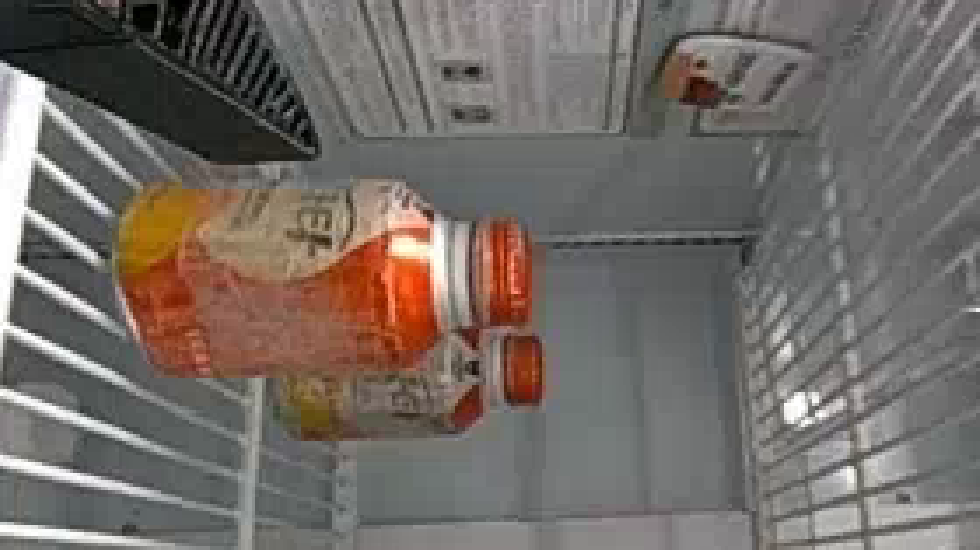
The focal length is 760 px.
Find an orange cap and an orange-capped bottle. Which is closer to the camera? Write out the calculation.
Orange cap: pixel (502, 239), depth ≈ 25.9 cm
Orange-capped bottle: pixel (281, 278), depth ≈ 23.2 cm
Comparison: 23.2 < 25.9
Answer: orange-capped bottle
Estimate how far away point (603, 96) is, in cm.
37.8
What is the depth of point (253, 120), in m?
0.158
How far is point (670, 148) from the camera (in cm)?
42.5
